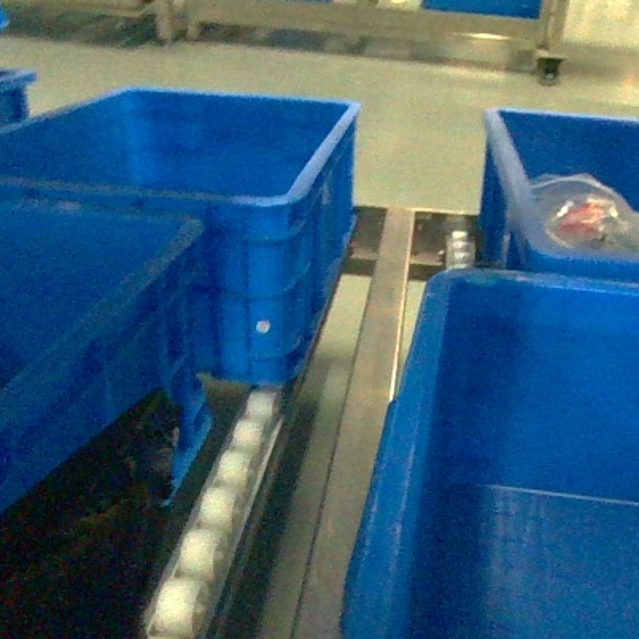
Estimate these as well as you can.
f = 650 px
[request] Quick one: lateral offset from the jaws to the blue box near (x=542, y=504) (mm)? No need to be exact.
[reply] right by 93
[request] Which way must you shift to be aligned with the ribbed blue crate near (x=274, y=210): left or right?
[reply] left
[request] Relative to the claw's center line in the wrist camera, how far up or down is the blue box near (x=542, y=504) (mm)? No need to be exact.
[reply] down by 283
